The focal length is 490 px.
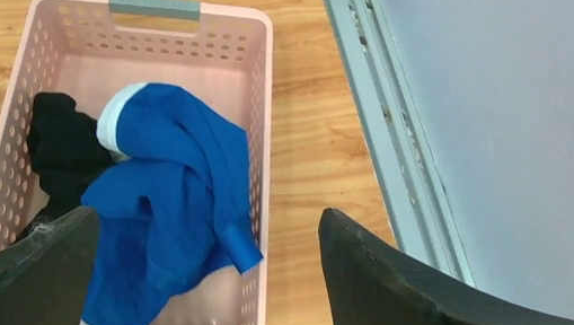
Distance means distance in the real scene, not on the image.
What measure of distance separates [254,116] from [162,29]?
0.117 m

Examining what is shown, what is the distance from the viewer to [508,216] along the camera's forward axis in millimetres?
463

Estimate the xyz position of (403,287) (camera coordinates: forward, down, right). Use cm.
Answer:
(8.9, 2.2, 2.0)

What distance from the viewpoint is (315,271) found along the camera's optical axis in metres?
0.439

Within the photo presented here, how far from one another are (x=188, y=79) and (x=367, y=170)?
7.82 inches

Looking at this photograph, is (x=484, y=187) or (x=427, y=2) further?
(x=427, y=2)

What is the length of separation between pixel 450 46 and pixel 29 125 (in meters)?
0.409

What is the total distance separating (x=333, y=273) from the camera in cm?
13.6

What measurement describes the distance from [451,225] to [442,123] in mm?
108

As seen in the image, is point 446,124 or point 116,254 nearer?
point 116,254

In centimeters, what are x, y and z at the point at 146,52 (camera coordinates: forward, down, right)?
(46.4, -10.8, -13.9)

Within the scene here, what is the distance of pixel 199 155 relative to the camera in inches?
12.53

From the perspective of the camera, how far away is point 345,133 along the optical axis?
19.55 inches

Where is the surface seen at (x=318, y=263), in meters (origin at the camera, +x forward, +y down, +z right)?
(0.442, 0.090, 0.027)

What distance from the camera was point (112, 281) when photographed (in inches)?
12.32

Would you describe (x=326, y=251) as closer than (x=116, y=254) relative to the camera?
Yes

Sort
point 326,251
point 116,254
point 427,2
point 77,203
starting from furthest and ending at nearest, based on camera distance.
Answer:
1. point 427,2
2. point 77,203
3. point 116,254
4. point 326,251

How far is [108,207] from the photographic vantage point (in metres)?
0.308

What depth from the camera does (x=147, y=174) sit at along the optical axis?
308 mm

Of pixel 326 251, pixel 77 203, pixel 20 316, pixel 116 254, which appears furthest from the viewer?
pixel 77 203

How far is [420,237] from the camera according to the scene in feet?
1.614

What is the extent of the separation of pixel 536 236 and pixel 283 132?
236 millimetres

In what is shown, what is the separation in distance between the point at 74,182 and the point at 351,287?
0.286 meters
